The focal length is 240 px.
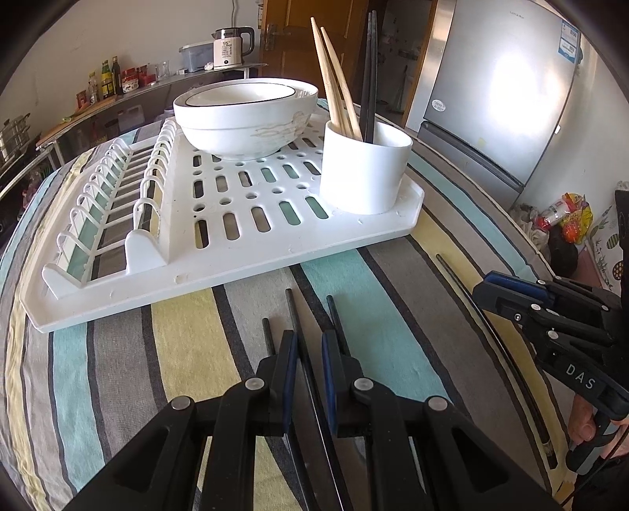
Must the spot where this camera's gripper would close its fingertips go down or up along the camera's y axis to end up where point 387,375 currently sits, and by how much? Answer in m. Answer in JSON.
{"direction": "down", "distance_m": 0.022}

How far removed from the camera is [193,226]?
16.6 cm

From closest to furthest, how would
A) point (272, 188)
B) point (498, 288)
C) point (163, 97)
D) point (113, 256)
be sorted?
point (498, 288) → point (113, 256) → point (272, 188) → point (163, 97)

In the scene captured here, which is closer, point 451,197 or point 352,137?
point 352,137

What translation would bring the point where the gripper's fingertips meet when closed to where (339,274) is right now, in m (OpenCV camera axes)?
(0.019, -0.035, 0.030)

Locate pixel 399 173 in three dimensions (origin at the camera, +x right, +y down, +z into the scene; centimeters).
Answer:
(6.6, -7.6, 16.1)

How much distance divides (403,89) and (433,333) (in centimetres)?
401.6

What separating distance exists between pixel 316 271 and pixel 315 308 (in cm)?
2.7

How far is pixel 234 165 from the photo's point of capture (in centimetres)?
22.5

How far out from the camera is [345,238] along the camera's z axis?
0.164m

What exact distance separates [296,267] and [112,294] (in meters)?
0.128

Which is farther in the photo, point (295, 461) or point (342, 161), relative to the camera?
point (342, 161)

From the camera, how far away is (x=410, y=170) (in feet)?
0.896

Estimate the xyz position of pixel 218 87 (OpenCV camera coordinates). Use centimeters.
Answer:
(-11.3, -22.8, 21.2)

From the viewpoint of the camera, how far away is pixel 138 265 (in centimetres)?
12.7

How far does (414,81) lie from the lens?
193.0 cm

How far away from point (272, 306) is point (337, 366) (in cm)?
6.5

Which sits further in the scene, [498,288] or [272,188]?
[272,188]

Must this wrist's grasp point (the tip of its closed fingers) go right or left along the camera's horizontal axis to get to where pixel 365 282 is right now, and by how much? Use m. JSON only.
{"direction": "right", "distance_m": 0.036}

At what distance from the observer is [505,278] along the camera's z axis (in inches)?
5.18

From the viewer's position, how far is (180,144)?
254mm

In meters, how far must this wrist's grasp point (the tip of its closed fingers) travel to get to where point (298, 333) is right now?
0.008

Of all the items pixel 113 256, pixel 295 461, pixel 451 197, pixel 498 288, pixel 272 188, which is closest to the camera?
pixel 295 461

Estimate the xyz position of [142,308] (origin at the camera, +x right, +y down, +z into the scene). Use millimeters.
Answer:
(-110, 22, 128)

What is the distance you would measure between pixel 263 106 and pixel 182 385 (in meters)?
0.206

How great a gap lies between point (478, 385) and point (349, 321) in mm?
102

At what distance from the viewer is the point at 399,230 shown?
0.169m
